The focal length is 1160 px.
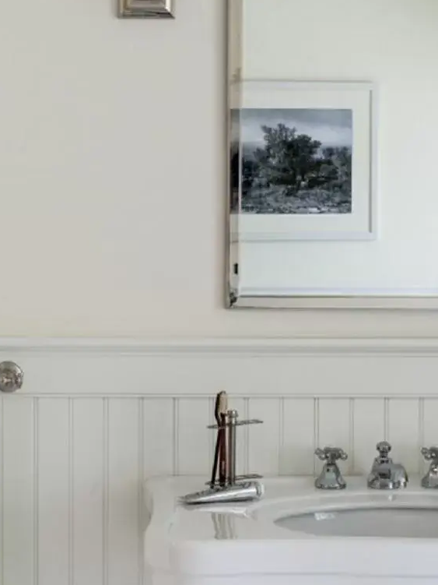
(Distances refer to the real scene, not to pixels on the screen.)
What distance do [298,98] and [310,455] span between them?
23.5 inches

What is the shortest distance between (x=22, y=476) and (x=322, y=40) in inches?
34.7

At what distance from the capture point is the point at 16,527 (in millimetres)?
1972

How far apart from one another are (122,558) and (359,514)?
425 millimetres

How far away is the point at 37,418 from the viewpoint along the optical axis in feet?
6.44

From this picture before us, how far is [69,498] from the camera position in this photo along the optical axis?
77.3 inches

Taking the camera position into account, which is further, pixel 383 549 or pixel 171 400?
pixel 171 400

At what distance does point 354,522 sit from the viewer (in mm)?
1774

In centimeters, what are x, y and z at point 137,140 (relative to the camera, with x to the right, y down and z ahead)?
(-14, -25, 194)

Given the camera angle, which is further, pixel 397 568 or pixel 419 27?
pixel 419 27

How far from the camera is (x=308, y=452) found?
1.94 meters

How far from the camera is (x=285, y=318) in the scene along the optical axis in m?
1.94

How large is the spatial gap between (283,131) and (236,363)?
394 mm

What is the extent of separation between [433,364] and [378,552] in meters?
0.53

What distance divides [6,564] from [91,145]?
71 centimetres

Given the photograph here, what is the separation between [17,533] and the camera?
197 cm

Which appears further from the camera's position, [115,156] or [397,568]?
[115,156]

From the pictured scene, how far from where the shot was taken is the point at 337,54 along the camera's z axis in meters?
1.91

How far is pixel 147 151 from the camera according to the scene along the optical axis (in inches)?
76.5

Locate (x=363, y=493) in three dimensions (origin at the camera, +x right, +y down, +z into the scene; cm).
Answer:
(23, 31, 180)

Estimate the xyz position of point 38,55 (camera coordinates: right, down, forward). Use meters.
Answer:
(-0.30, -0.40, 1.94)
